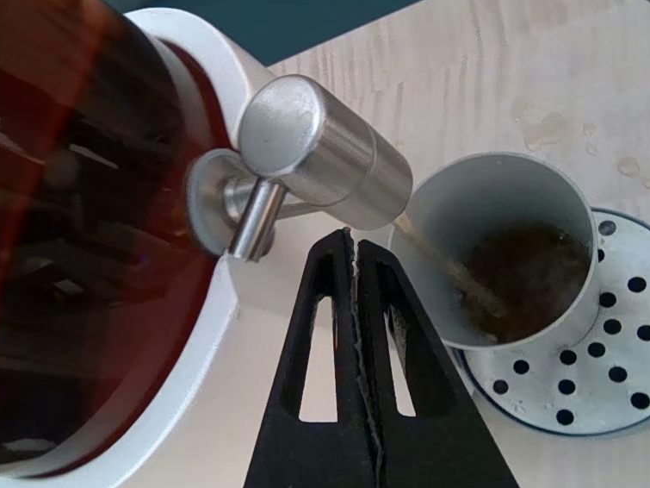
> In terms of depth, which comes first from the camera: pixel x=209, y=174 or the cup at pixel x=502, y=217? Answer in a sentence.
Pixel x=209, y=174 is nearer the lens.
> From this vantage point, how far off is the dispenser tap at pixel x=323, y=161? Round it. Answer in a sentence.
The depth is 14 cm.
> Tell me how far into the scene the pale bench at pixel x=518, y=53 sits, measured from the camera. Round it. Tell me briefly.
42 cm or so.
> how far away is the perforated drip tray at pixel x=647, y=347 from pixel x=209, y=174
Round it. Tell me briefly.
23 cm or so.
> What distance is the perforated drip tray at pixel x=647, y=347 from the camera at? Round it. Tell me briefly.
Estimated at 28 cm.
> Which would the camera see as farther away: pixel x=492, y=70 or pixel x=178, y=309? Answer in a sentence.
I'd go with pixel x=492, y=70.
